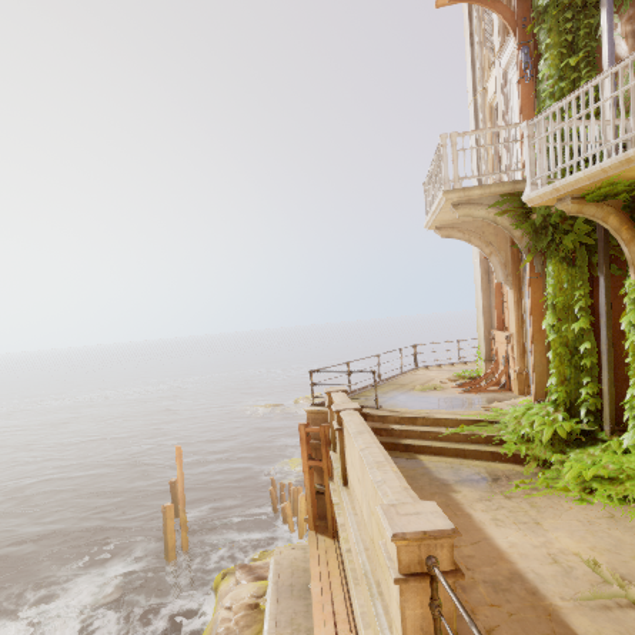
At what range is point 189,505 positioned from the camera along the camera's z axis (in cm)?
2828

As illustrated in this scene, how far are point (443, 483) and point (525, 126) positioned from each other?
582cm

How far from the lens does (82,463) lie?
1583 inches

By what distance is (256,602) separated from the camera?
44.7 feet

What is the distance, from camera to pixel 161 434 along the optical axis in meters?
49.8

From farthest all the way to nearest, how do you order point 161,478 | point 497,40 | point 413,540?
point 161,478
point 497,40
point 413,540

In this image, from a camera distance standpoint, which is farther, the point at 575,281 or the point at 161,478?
the point at 161,478

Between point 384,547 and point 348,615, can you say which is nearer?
point 384,547

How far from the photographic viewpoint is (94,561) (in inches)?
850

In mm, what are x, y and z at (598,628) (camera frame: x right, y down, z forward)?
(2479, 2783, 4009)

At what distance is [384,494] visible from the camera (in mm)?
4475

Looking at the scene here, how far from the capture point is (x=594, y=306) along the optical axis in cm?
893

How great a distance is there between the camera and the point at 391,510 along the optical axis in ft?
13.1

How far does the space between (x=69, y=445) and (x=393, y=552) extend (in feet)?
176

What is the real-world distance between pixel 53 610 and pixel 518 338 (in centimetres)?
2015

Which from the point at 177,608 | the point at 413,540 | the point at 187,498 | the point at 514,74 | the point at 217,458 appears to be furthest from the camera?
the point at 217,458

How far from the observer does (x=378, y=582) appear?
542 cm

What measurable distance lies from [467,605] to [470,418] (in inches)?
224

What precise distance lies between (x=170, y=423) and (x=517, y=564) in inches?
2211

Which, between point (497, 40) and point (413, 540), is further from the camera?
point (497, 40)

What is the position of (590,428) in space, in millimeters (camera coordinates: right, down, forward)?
(4673, 1987, 8144)

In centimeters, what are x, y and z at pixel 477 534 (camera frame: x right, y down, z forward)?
(205, 284, 585)

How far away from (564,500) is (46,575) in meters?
24.0
